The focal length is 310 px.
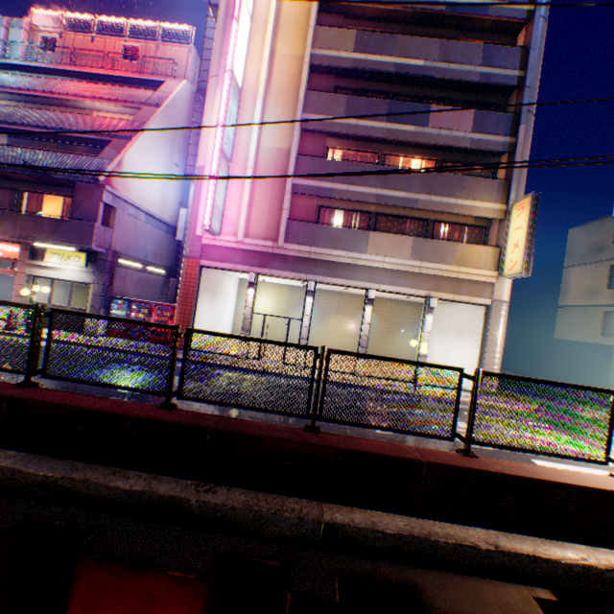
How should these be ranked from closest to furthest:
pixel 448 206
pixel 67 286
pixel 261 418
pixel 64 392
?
pixel 64 392
pixel 261 418
pixel 448 206
pixel 67 286

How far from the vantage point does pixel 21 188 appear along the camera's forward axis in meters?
15.9

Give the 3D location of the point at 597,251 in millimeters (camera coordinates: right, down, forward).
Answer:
(19689, -3743, 20828)

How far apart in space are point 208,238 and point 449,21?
16301mm

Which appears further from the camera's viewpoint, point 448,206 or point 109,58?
point 109,58

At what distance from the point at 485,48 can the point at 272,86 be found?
10.2m

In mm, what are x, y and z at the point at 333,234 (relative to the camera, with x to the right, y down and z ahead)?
(1254, -3443, 14594)

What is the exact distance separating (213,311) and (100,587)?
15216mm

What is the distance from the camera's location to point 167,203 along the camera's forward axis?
20094 millimetres

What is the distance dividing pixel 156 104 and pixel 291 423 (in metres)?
20.6

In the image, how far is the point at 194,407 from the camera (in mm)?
8289

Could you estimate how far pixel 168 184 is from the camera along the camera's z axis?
19.9 metres

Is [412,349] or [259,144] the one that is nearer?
[259,144]

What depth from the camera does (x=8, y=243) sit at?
15500 mm

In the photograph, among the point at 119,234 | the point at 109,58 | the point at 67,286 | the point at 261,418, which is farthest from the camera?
the point at 109,58

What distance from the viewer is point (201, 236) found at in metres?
14.9

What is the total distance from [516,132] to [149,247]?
20390 mm

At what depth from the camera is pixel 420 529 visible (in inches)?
156

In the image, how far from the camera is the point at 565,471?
4.50 meters

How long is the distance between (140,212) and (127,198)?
56.8 inches

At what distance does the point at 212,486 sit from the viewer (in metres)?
4.22

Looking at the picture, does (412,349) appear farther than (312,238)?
Yes

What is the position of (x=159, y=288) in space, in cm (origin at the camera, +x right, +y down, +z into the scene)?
(-989, -126, 2062)
